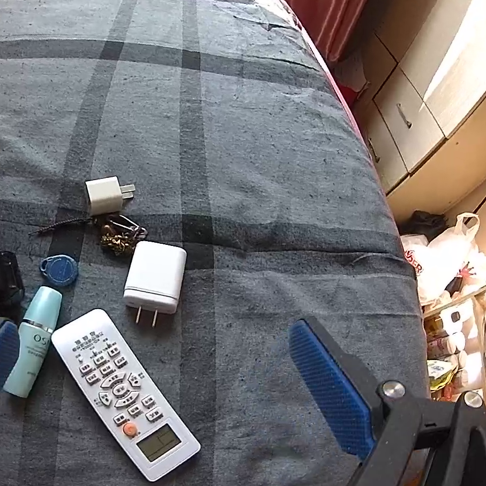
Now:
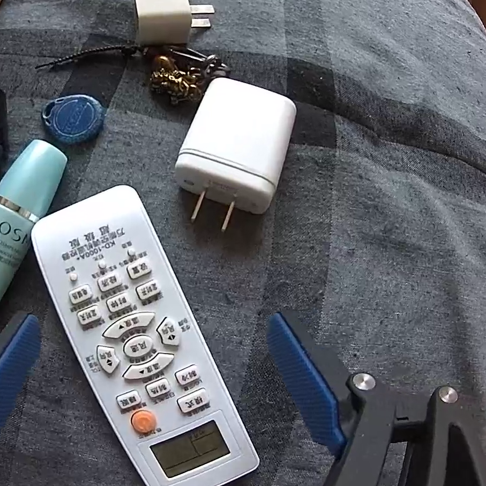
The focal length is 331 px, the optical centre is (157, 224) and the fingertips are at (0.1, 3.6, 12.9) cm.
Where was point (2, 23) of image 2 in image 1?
out of view
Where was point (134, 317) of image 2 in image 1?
[115, 375]
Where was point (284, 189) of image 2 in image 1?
[185, 298]
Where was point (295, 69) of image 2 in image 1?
[187, 222]
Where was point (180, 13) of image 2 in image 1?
[115, 196]
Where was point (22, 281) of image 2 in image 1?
[47, 365]
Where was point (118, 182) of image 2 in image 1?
[92, 307]
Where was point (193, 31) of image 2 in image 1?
[123, 202]
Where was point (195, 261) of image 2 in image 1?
[141, 344]
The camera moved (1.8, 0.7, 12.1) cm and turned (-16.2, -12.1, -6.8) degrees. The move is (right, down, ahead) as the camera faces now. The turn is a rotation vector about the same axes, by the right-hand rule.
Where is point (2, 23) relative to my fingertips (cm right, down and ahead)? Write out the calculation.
In image 1: out of view, so can't triangulate
Estimated depth ≈ 17.3 cm
Right of the camera ≈ -10.3 cm
Down from the camera ≈ -13.4 cm
From the fingertips = (right, down, depth) − fingertips = (-10.3, -13.4, 17.3) − (0.1, 3.6, 12.9) = (-10.4, -17.0, 4.4) cm
Between the fingers? no
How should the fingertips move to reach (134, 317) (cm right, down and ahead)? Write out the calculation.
In image 1: (115, 375)
Lens distortion: too large to triangulate
Estimated depth ≈ 11.7 cm
Right of the camera = (x − centre x) × depth ÷ focal length = (134 − 157) × 11.7 ÷ 331 = -0.8 cm
Down from the camera = (y − centre y) × depth ÷ focal length = (317 − 224) × 11.7 ÷ 331 = 3.3 cm
From the fingertips = (right, down, depth) − fingertips = (-0.8, 3.3, 11.7) − (0.1, 3.6, 12.9) = (-0.9, -0.3, -1.2) cm
Between the fingers? yes
